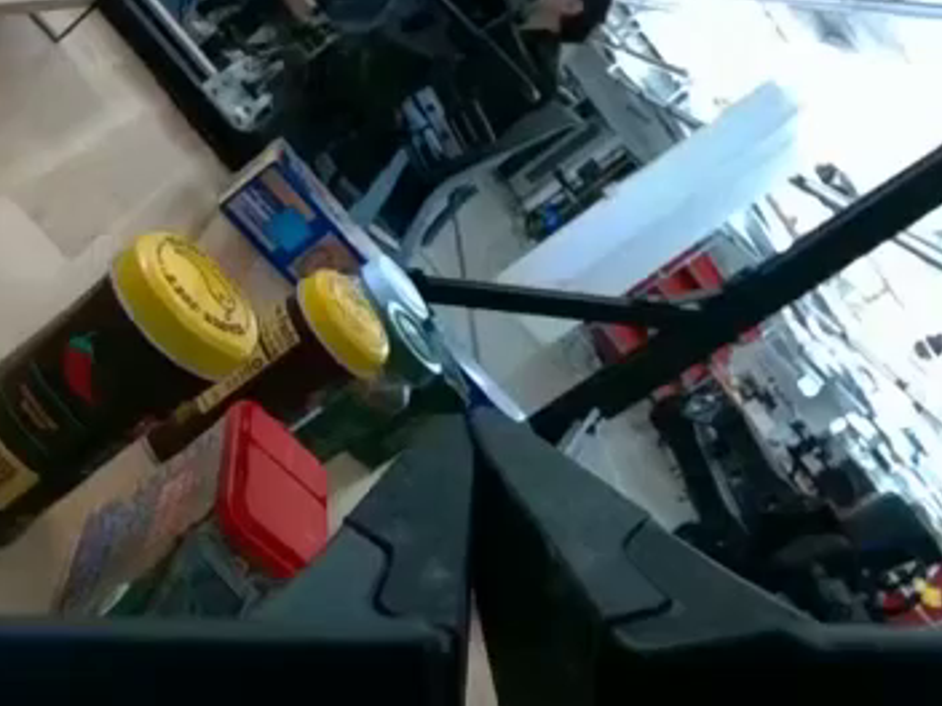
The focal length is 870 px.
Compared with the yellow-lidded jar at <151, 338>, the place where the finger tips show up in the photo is lower.
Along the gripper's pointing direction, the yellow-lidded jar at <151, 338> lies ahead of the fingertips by 12.6 cm.
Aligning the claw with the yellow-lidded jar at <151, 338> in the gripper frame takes 7.3 cm to the left and 3.8 cm down.
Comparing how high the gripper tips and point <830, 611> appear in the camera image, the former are higher.
